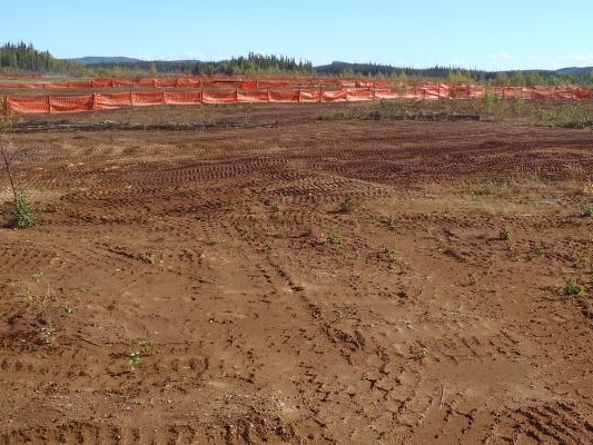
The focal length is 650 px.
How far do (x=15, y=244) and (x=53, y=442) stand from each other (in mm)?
5217

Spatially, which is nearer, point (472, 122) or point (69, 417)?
point (69, 417)

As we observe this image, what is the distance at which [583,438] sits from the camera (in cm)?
468

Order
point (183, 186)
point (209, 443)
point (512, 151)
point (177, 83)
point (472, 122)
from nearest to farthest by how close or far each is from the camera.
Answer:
point (209, 443), point (183, 186), point (512, 151), point (472, 122), point (177, 83)

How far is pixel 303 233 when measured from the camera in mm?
10380

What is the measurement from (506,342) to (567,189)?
8.14 metres

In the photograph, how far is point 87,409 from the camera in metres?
5.24

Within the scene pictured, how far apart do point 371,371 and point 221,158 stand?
12.1m

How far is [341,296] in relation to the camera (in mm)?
7697

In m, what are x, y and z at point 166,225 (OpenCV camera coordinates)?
(-2.16, 0.05, 11.01)

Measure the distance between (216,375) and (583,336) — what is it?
12.3 feet

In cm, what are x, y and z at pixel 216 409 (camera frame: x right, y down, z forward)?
(-63, 149, 521)

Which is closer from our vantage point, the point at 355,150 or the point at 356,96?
the point at 355,150

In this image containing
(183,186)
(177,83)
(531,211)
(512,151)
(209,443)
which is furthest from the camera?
(177,83)

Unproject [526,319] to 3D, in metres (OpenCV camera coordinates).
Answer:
(2.56, 1.08, 7.01)

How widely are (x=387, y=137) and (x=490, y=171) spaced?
6801 mm

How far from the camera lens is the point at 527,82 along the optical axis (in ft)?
237

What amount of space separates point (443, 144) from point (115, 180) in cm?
1014

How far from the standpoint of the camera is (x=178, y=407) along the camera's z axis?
17.2 feet

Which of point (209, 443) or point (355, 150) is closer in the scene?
point (209, 443)

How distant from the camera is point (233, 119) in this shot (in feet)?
90.4

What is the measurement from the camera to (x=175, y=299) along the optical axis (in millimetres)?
7612

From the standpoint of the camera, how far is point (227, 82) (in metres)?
57.9
